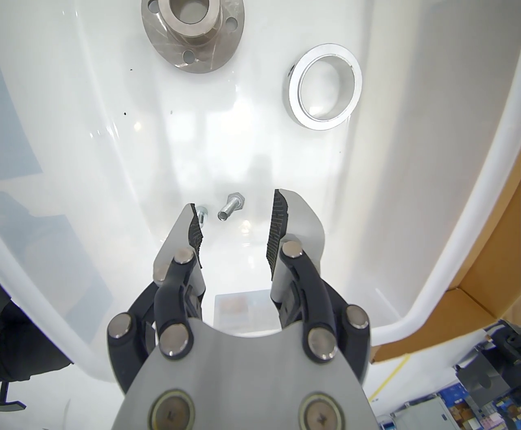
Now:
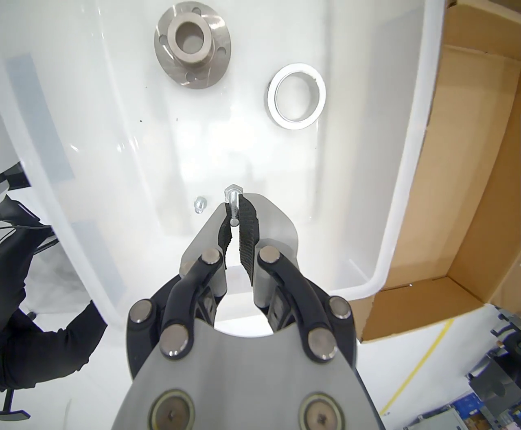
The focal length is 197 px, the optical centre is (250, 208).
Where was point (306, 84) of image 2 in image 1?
[337, 72]
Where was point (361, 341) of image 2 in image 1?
[372, 362]
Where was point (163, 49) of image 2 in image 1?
[153, 18]
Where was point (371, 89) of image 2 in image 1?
[414, 83]
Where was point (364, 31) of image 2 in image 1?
[411, 10]
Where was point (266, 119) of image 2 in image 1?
[284, 114]
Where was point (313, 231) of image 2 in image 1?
[327, 244]
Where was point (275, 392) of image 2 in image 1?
on the gripper
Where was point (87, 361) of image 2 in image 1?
hidden
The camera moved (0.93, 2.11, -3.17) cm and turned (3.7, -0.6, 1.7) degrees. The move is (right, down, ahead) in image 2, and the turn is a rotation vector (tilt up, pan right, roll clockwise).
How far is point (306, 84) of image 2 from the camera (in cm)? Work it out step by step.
In image 1: (337, 72)
Lens distortion: too large to triangulate
Estimated depth ≈ 16.5 cm
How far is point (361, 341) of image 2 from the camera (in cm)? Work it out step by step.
In image 1: (372, 362)
Lens distortion: too large to triangulate
Estimated depth ≈ 22.4 cm
